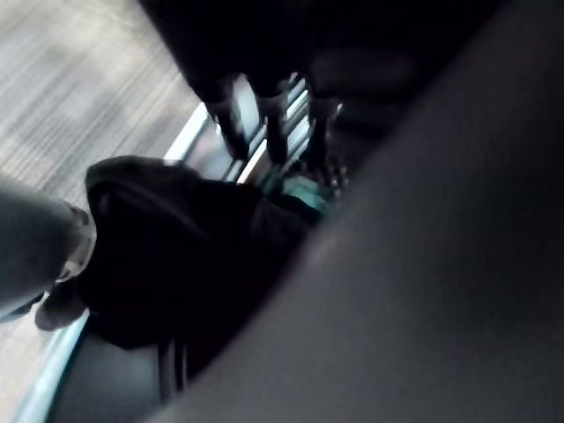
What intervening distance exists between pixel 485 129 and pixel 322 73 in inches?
1.70

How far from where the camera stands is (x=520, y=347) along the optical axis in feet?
0.13

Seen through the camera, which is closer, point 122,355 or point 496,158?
point 496,158

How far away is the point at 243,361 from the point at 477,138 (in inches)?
4.71

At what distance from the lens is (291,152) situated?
0.570ft

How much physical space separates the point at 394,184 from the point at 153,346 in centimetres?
10.6

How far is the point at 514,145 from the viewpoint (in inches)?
2.16

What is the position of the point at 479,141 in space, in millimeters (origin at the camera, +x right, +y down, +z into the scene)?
(46, -18, 63)

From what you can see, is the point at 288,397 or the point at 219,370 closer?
the point at 288,397

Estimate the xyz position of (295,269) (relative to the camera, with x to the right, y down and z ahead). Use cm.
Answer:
(0.3, 2.0, 10.6)

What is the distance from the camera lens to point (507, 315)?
46mm

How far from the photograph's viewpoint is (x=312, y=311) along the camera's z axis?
0.203ft

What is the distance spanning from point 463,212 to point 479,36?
0.124 feet

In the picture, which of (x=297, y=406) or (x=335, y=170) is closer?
(x=297, y=406)

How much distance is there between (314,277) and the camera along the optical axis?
6.7 centimetres

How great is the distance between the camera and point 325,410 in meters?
0.07

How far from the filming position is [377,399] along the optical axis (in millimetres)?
50

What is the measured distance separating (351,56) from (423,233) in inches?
1.91

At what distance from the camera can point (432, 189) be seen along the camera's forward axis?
6.5cm

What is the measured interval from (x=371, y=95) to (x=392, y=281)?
0.168 feet

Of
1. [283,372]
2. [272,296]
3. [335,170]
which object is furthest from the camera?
[335,170]

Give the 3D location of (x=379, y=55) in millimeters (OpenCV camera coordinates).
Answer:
(23, -41, 67)

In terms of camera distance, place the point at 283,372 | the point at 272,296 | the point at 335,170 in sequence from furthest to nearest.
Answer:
the point at 335,170
the point at 272,296
the point at 283,372
